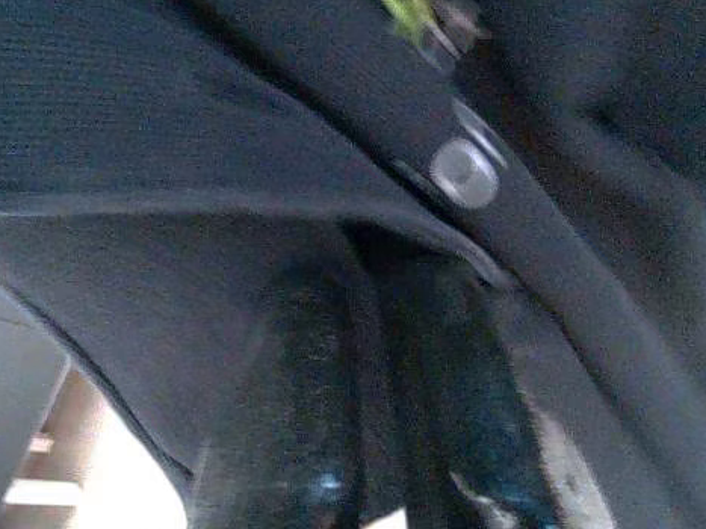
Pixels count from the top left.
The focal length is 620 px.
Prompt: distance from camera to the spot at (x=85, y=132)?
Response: 2.7 inches.

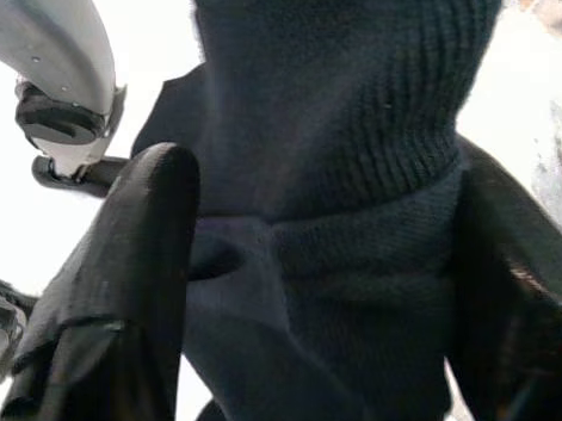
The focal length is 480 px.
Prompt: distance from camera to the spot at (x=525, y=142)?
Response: 35.8 inches.

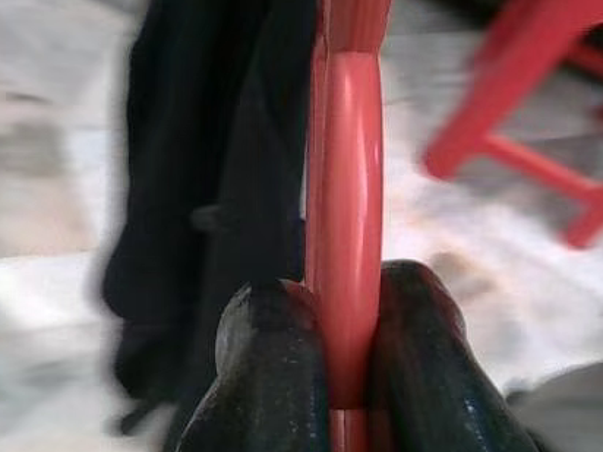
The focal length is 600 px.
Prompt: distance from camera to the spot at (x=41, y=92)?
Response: 36.9 inches.

